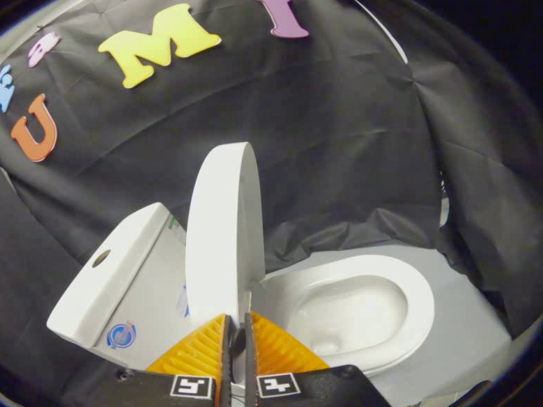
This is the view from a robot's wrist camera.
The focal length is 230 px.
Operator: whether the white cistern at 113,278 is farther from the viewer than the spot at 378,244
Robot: No.
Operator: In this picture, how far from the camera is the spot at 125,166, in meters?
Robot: I'd say 0.773 m.
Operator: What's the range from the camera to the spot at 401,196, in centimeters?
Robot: Around 93.7 cm.
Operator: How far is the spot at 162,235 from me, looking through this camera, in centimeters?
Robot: Approximately 39.3 cm.
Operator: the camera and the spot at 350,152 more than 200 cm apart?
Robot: No.
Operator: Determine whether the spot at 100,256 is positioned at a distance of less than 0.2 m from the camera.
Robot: No.
